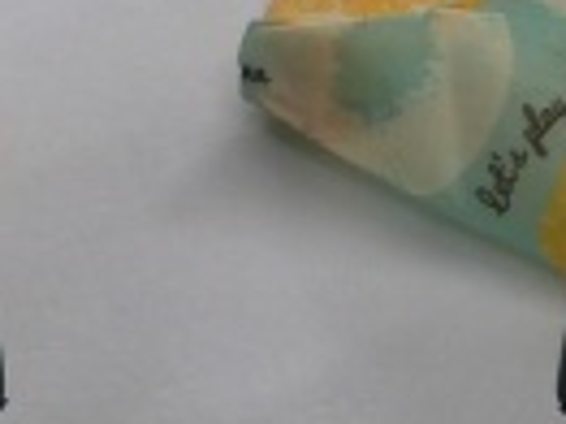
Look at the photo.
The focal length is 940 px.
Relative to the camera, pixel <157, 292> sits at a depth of 165 millimeters.
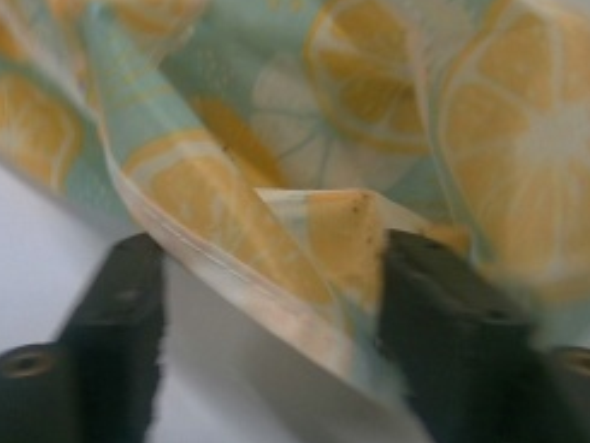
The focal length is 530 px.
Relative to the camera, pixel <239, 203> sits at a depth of 96 millimeters.
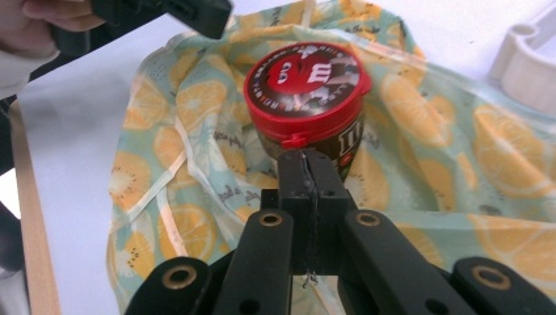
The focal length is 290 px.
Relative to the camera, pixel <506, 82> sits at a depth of 201 millimeters.
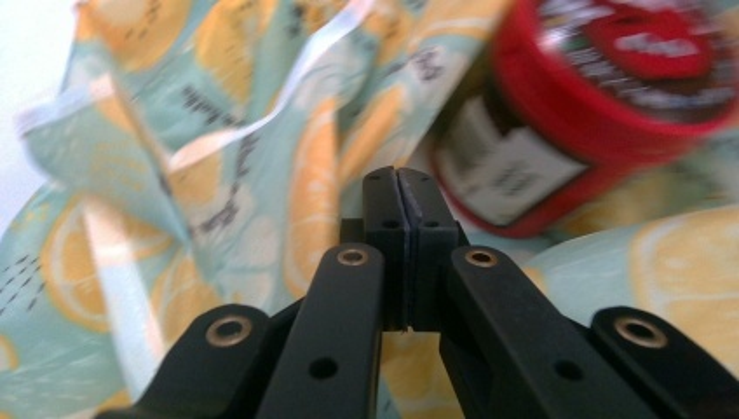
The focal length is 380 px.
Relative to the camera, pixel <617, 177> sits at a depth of 104 millimeters.
